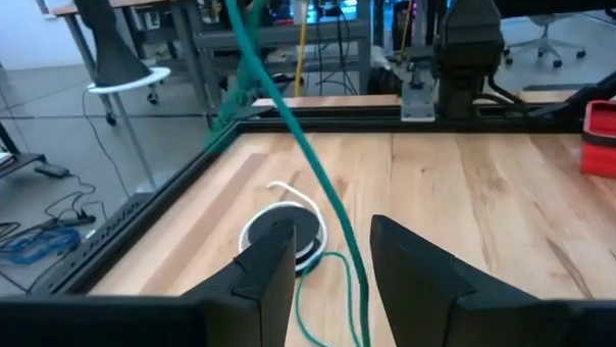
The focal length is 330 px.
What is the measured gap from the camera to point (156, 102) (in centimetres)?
335.4

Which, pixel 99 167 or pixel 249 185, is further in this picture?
pixel 99 167

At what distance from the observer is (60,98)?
368.7cm

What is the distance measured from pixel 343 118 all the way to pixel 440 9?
209 millimetres

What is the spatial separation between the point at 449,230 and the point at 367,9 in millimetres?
1832

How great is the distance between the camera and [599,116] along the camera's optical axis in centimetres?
42.5

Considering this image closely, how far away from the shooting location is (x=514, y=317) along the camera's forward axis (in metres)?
0.044

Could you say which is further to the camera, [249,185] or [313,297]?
[249,185]

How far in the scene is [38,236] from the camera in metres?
1.655

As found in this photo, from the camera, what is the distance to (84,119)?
319.5 centimetres

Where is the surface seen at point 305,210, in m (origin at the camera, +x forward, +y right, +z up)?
(0.330, -0.003, -0.037)

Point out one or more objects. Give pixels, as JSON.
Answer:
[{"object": "black cord", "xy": [304, 220]}, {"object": "teal-green cord", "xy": [319, 171]}]

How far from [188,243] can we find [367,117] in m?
0.342

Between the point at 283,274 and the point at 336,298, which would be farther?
the point at 336,298

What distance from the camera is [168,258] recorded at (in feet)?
1.116

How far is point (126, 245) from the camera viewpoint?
35.7 cm

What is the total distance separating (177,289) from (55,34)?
5699mm

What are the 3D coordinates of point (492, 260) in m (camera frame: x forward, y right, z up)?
(0.292, 0.163, -0.078)
